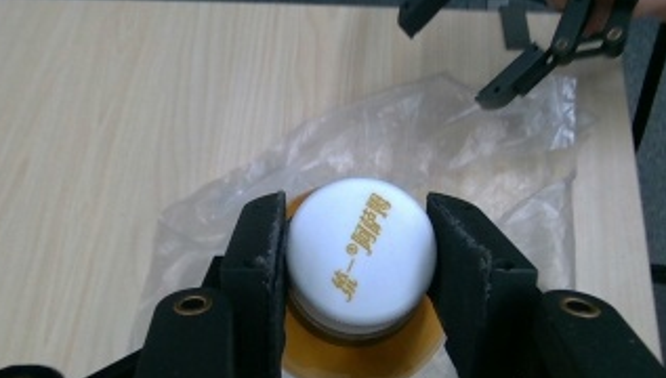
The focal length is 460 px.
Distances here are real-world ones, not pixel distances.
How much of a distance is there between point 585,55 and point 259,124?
9.24 inches

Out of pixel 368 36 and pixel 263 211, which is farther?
pixel 368 36

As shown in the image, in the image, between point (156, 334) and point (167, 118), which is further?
point (167, 118)

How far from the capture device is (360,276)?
0.086 meters

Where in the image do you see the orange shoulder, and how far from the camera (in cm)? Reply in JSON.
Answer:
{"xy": [366, 360], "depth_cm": 9.7}

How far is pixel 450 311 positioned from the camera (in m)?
0.087

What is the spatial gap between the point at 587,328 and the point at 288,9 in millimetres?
403

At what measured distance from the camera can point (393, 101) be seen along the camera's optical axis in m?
0.342

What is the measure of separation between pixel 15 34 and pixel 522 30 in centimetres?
46.0

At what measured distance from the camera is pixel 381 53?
0.395 metres

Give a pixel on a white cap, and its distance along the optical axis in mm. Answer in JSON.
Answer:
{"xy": [358, 253], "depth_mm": 87}

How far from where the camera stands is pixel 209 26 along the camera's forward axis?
0.413m

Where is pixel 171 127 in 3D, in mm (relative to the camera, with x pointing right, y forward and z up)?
(-135, 378, 52)

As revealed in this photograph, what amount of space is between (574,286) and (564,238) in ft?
0.098

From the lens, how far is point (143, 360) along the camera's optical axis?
0.056 metres

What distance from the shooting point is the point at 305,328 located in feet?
0.318

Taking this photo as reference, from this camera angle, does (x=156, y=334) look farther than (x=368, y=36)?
No

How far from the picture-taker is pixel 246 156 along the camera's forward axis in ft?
1.200

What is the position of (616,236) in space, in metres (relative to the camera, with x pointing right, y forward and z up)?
(0.202, 0.330, -0.034)
